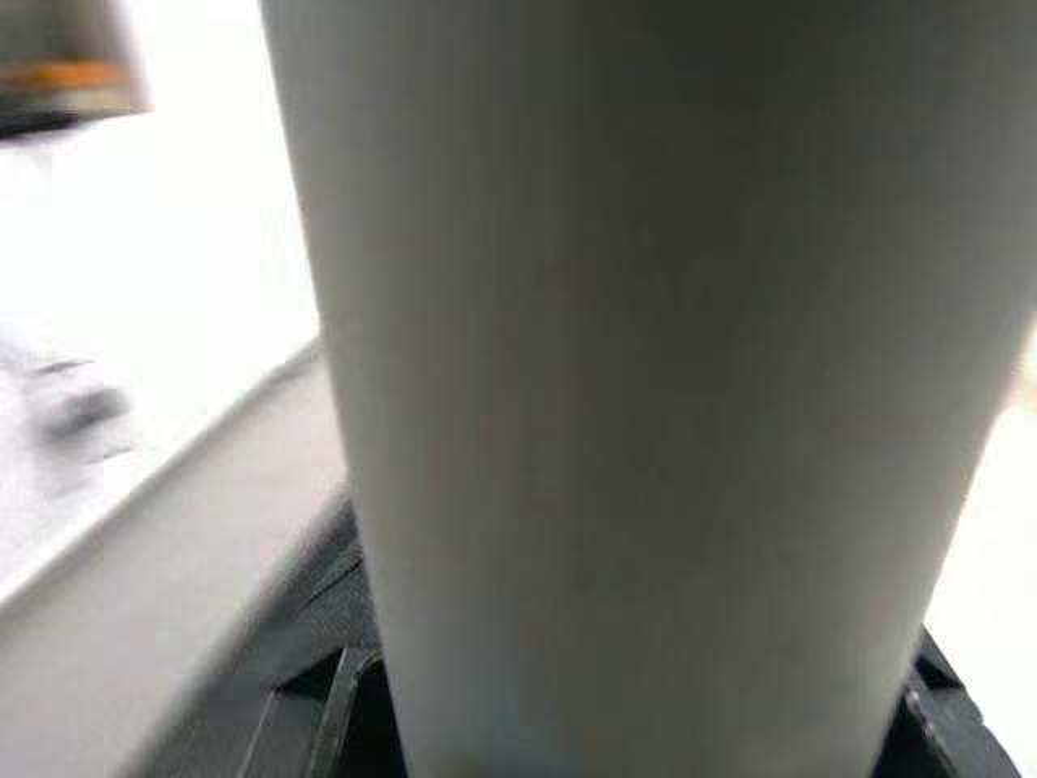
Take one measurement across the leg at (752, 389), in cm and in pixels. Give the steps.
True span: about 5.3 cm
Endpoints: (334, 389), (1007, 389)
Span in the image = 1007 - 334 = 673 px
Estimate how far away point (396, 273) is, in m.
0.044
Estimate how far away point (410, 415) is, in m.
0.048
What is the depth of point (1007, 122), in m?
0.038
